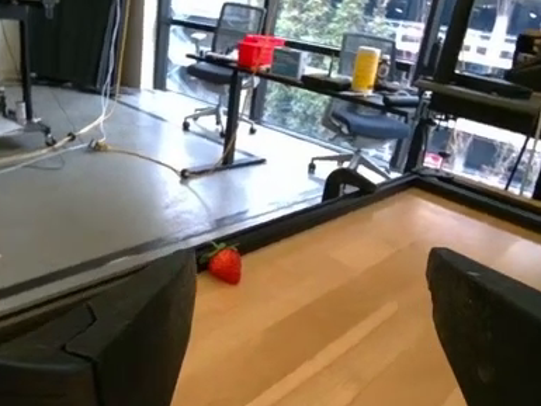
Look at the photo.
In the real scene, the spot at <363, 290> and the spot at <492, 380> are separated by 38.9 cm, point to point.
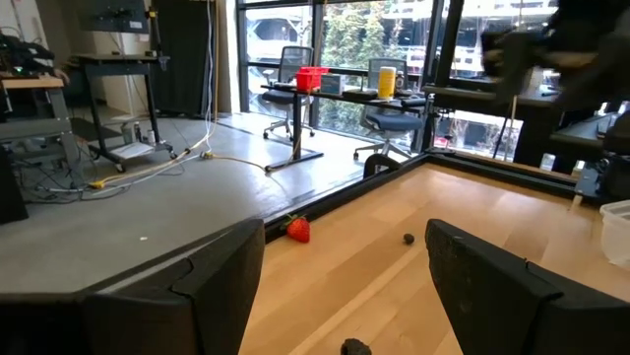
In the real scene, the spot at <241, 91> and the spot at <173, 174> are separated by 225.5 cm, point to point.
